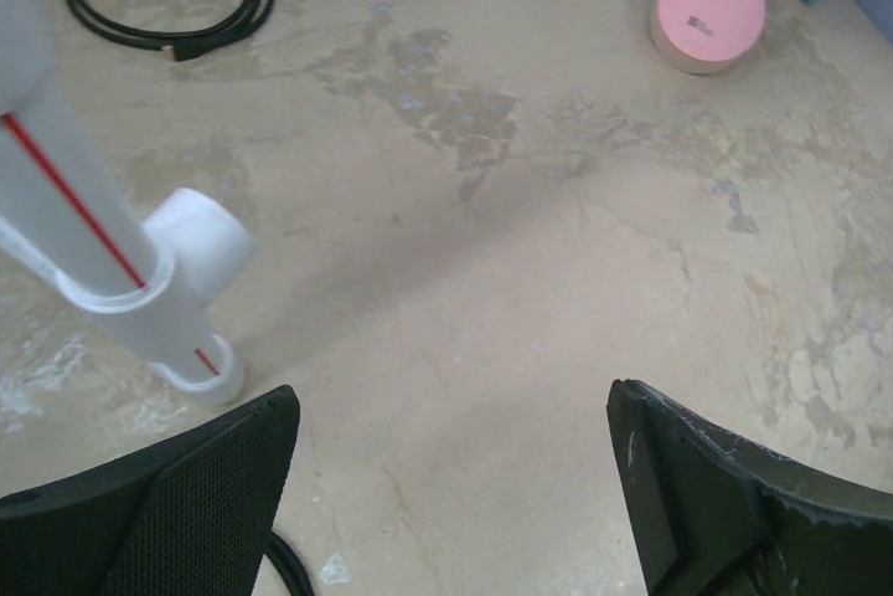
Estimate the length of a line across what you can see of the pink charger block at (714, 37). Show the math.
Physical size ≈ 10.0 cm
Endpoints: (651, 37), (758, 37)
Size in pixels = 758 − 651 = 107 px
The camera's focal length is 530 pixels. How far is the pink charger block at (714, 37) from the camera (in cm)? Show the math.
Distance = focal length × physical size ÷ size in pixels = 530 × 10.0 ÷ 107 = 49.5 cm
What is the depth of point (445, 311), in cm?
37.8
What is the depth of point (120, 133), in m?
0.370
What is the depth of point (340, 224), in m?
0.383
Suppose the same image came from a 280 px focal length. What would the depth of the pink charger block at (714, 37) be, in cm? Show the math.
Distance = focal length × physical size ÷ size in pixels = 280 × 10.0 ÷ 107 = 26.2 cm
